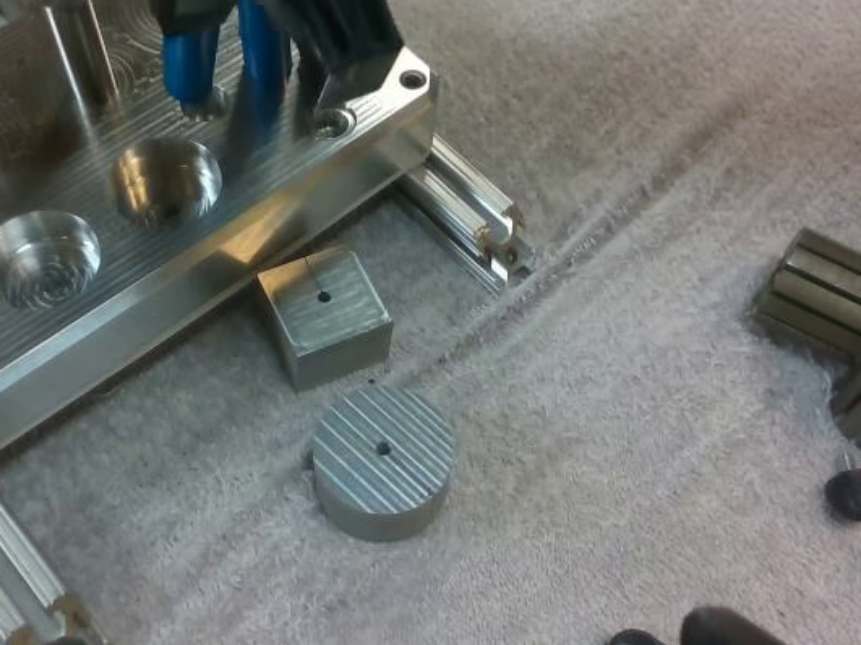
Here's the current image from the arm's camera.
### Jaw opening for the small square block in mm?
about 42 millimetres

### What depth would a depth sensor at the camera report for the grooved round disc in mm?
about 340 millimetres

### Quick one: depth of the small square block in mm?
about 364 millimetres

